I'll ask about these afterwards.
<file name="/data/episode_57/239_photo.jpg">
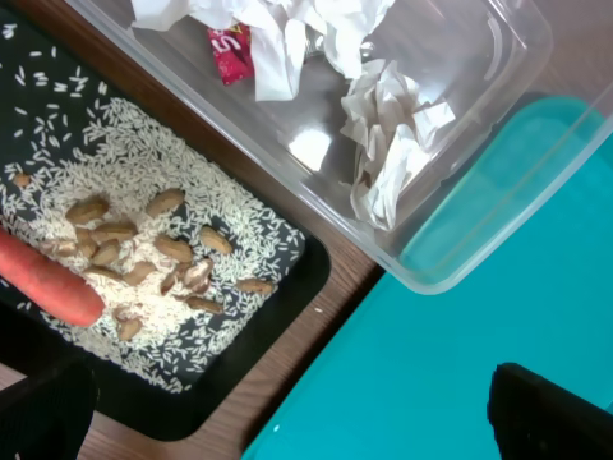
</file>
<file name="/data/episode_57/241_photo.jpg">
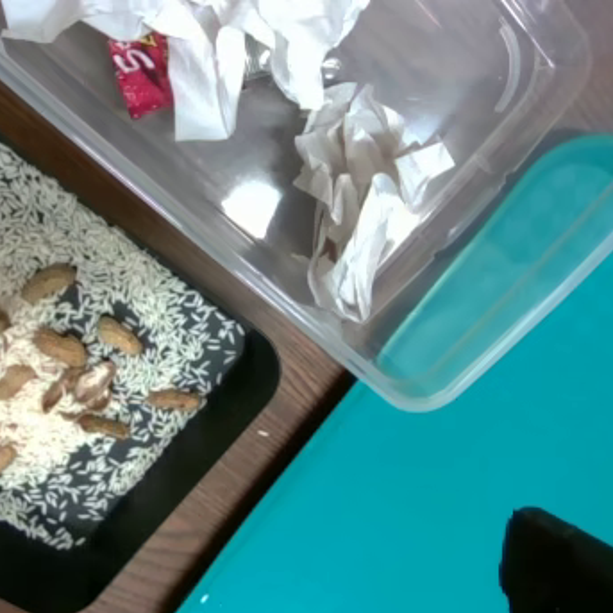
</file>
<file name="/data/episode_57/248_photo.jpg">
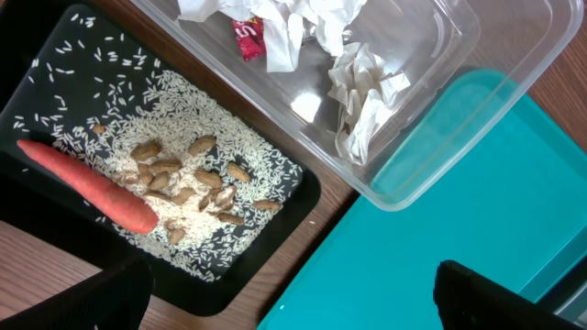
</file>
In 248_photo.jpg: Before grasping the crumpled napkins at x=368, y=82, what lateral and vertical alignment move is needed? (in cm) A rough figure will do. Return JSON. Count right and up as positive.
{"right_cm": 6, "up_cm": 3}
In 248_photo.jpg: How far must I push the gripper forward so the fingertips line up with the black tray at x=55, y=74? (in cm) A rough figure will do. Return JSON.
{"result_cm": 18}
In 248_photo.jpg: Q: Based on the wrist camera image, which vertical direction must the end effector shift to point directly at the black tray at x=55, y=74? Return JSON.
{"result": "up"}
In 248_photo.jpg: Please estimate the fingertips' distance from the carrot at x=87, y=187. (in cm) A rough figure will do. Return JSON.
{"result_cm": 24}
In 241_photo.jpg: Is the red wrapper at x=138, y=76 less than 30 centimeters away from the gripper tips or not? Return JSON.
{"result": true}
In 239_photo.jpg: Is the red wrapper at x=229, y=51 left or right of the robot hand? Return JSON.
{"result": "left"}
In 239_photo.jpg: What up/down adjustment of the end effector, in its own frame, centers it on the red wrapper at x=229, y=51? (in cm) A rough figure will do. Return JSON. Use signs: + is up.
{"up_cm": 6}
